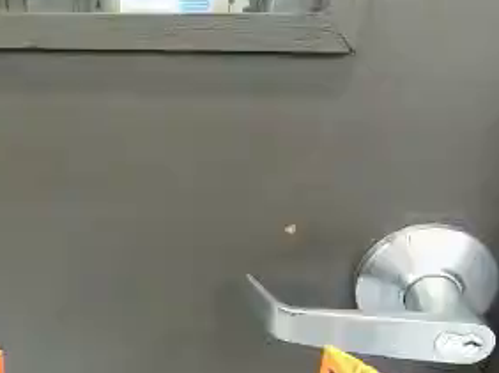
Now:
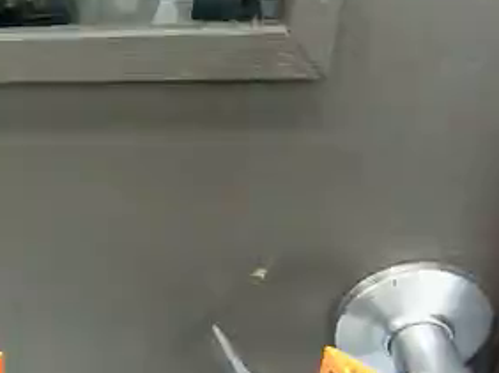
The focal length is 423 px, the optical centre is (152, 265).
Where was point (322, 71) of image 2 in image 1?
[353, 46]
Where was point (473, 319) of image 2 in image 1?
[481, 274]
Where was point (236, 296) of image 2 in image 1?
[266, 254]
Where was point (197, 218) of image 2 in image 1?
[237, 174]
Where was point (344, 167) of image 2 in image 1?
[367, 131]
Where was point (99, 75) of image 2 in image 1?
[167, 44]
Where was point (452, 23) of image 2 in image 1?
[457, 12]
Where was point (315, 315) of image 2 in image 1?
[338, 272]
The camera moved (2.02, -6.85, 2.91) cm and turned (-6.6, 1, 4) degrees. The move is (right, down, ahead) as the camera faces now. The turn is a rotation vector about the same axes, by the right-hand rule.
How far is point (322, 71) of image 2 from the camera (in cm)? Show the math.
Match in image 1: (353, 46)
Lens distortion: small
With the camera's turn undone = (353, 46) rotated by (6.6, -1, -4) degrees = (340, -32)
Parallax in y = -32 − 71 = -103 px
Pixels from centre = -32 − 265 = -297 px
Depth = (focal length × move down − pixels from centre × move ahead) / parallax = (423 × (-6.85) − (-297) × 2.91) / (-103) = (-2897.55 − (-864.27)) / (-103) = -2033.28 / (-103) = 19.7 cm
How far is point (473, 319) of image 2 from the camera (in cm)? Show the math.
Match in image 1: (481, 274)
Lens distortion: small
With the camera's turn undone = (481, 274) rotated by (6.6, -1, -4) degrees = (470, 203)
Parallax in y = 203 − 319 = -116 px
Pixels from centre = 203 − 265 = -62 px
Depth = (focal length × move down − pixels from centre × move ahead) / parallax = (423 × (-6.85) − (-62) × 2.91) / (-116) = (-2897.55 − (-180.42)) / (-116) = -2717.13 / (-116) = 23.4 cm
